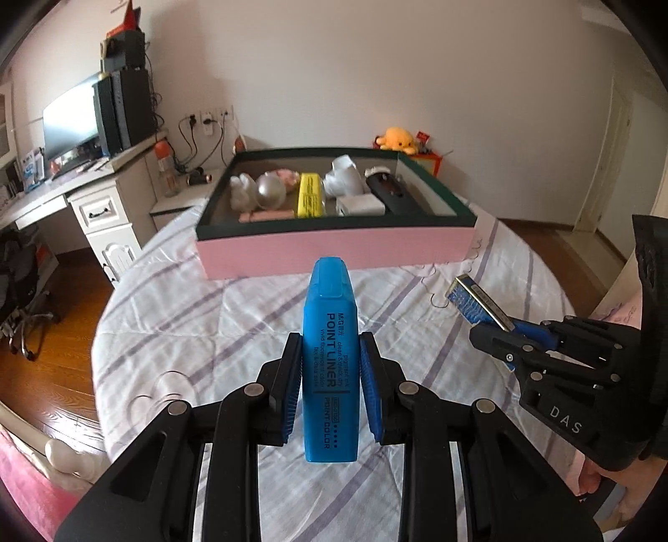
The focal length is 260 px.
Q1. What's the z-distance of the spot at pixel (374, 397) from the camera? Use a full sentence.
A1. The spot at pixel (374, 397) sits 77 mm from the camera.

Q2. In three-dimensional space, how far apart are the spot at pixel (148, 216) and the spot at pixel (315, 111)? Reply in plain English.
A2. Straight-line distance, the spot at pixel (148, 216) to the spot at pixel (315, 111): 932 mm.

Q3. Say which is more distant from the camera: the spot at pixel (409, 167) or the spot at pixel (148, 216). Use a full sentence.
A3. In terms of distance to the camera, between the spot at pixel (409, 167) and the spot at pixel (148, 216) the larger belongs to the spot at pixel (148, 216).

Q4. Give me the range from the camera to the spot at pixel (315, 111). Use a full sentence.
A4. From the viewpoint of this photo, the spot at pixel (315, 111) is 1099 mm away.

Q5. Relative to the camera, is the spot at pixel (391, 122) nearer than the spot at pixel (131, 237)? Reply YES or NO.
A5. NO

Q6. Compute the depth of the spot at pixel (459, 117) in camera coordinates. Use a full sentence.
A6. The distance between the lens and the spot at pixel (459, 117) is 1177 mm.

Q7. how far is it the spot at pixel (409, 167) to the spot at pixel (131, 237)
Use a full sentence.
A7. Taking depth into account, the spot at pixel (409, 167) and the spot at pixel (131, 237) are 1016 mm apart.

